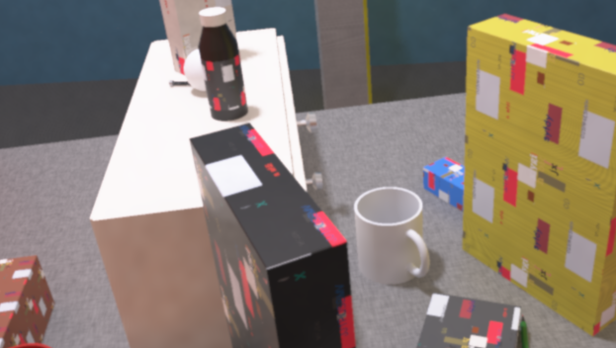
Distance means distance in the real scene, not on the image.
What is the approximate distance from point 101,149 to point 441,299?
0.723 meters

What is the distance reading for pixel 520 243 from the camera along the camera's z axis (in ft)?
2.515

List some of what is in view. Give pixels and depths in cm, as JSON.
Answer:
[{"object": "mug", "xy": [391, 242], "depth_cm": 79.4}, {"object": "bottle", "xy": [221, 67], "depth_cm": 77.8}, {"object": "box", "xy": [276, 268], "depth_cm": 43.1}]

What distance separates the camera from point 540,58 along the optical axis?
2.109ft

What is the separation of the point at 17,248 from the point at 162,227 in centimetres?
41.4

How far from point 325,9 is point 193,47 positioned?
5.016 feet

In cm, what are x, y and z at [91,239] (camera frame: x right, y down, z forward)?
(-30.9, 9.4, 97.5)

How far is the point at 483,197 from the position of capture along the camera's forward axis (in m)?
0.795

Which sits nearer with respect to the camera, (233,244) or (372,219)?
(233,244)

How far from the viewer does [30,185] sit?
3.699ft

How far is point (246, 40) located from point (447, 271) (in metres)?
0.487

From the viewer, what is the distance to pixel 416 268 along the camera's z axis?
2.648 feet

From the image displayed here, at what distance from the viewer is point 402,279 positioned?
0.825m

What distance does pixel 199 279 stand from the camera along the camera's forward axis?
27.63 inches

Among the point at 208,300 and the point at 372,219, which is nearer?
the point at 208,300

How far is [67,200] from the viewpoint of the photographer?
3.528ft

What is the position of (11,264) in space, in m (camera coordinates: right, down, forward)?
(-0.350, 0.107, 0.810)
